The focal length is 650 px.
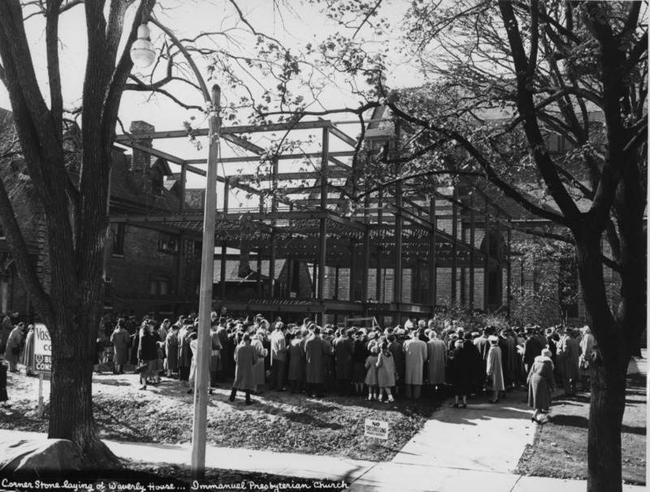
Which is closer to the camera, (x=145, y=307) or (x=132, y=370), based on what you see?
(x=132, y=370)

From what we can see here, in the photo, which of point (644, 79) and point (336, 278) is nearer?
point (644, 79)

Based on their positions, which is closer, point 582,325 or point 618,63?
point 618,63

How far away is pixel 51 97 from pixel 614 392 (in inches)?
364

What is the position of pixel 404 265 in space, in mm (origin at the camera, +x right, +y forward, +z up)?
(5588, 46094, -1347)

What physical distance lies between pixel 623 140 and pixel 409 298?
42829 millimetres

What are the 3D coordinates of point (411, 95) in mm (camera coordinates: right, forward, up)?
(1733, 13086, 3018)

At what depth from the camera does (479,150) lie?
12242 mm

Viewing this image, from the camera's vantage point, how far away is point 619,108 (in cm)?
851

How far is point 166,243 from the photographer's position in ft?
132

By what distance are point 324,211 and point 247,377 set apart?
988cm

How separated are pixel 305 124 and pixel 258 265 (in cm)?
1365

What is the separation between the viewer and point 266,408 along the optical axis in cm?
1600

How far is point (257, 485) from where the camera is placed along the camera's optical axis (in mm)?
9539

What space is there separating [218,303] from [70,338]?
1892 centimetres

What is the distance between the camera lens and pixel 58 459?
8.46 m

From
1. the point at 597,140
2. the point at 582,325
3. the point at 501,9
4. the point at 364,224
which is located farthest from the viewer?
the point at 582,325

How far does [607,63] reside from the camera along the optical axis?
329 inches

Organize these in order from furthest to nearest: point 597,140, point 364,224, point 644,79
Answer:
point 364,224, point 597,140, point 644,79

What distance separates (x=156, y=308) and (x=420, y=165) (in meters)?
28.4

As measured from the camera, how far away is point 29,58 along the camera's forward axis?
9820mm

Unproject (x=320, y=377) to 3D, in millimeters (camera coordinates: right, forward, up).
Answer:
(-117, 17047, -3444)

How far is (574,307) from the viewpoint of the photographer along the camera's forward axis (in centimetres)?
4528
